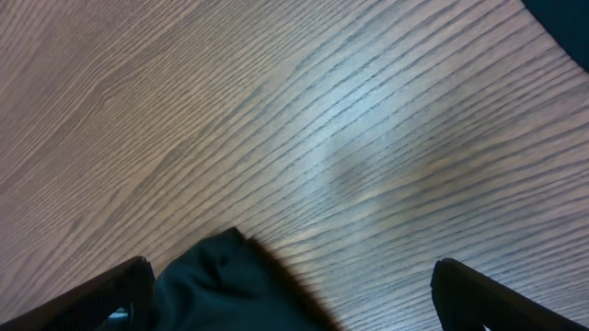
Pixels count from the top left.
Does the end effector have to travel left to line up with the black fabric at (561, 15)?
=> no
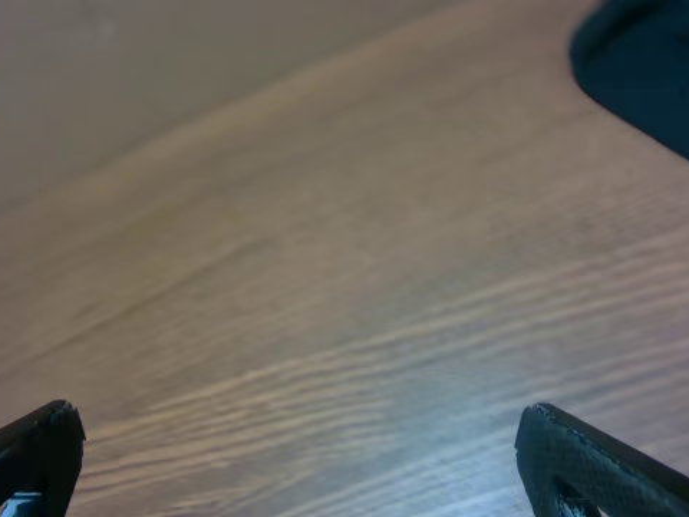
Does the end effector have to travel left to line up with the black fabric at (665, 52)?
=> no
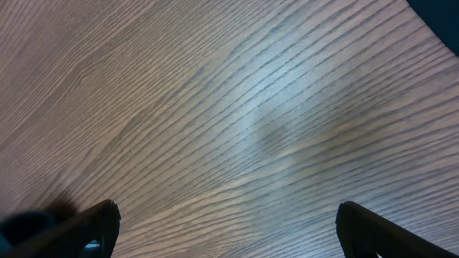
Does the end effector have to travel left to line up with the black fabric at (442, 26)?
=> no
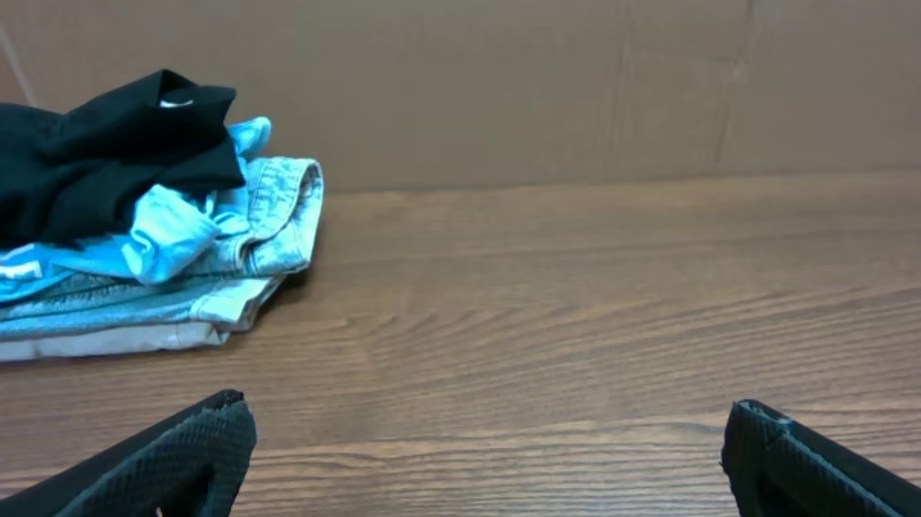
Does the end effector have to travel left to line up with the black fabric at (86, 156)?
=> yes
